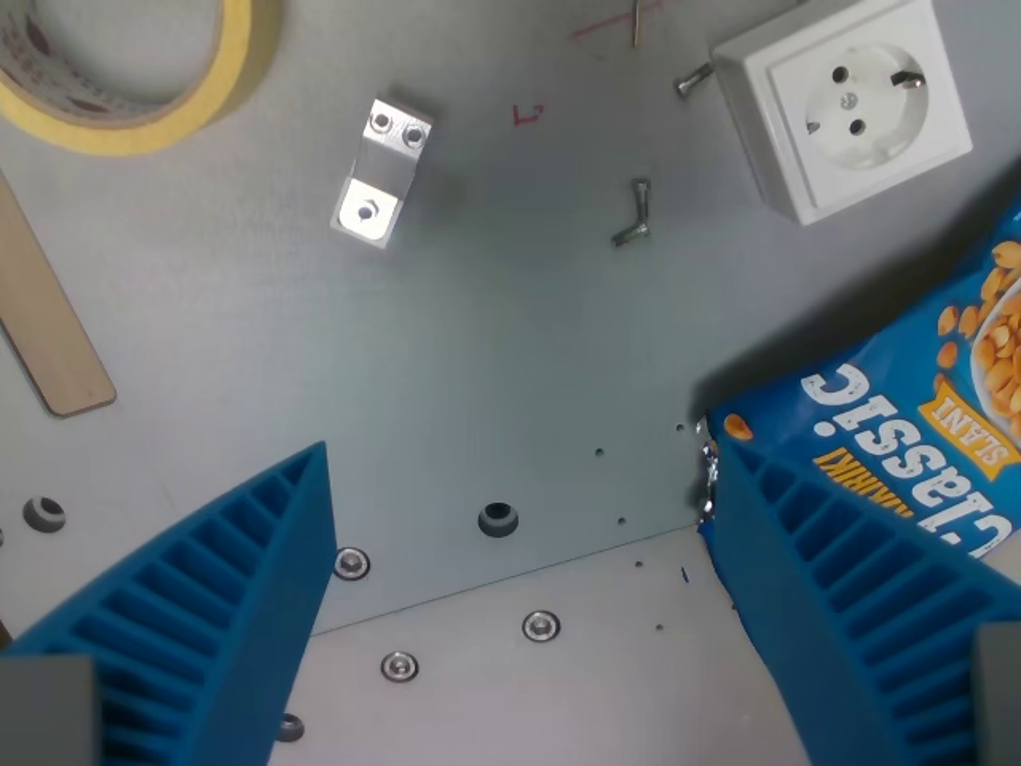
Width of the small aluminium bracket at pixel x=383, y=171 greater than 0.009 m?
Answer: yes
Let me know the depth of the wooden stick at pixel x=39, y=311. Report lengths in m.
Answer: Looks like 0.385 m.
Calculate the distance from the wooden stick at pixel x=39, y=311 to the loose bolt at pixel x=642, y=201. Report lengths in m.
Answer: Around 0.242 m, point to point.
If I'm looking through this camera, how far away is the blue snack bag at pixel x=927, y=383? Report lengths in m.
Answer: The depth is 0.366 m.
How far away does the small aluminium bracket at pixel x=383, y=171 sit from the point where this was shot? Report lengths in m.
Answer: I'd say 0.350 m.
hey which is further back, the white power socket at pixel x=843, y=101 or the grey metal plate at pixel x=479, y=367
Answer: The grey metal plate lies farther out.
